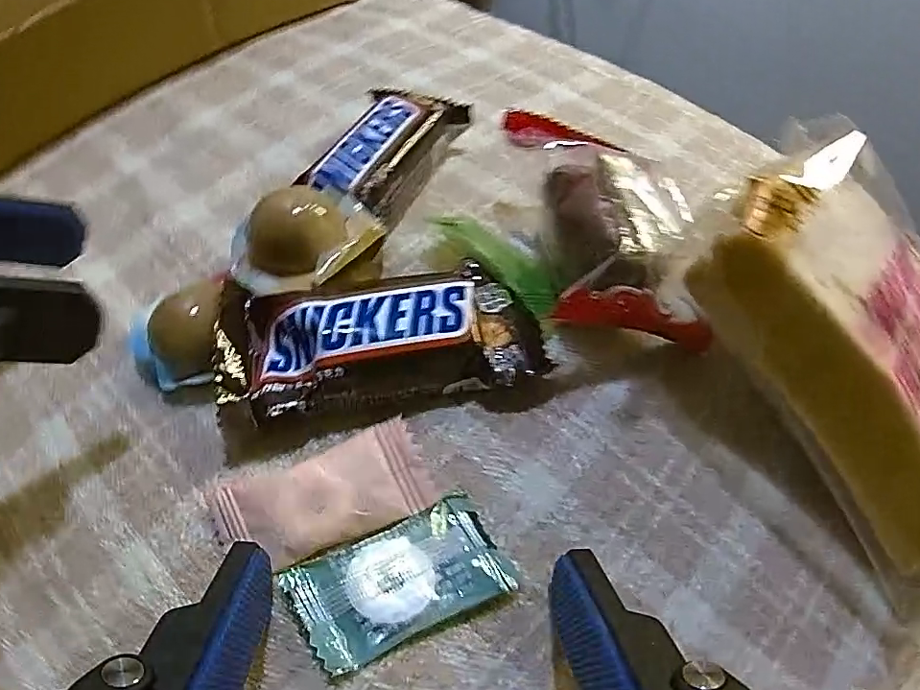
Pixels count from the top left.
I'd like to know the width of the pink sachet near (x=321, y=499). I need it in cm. approx. 2.1 cm
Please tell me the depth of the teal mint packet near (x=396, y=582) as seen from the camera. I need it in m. approx. 0.120 m
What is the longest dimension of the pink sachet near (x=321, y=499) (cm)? approx. 4.9 cm
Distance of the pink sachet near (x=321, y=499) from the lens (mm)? approx. 130 mm
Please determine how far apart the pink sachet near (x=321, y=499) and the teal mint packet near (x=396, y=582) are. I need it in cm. approx. 2.5 cm
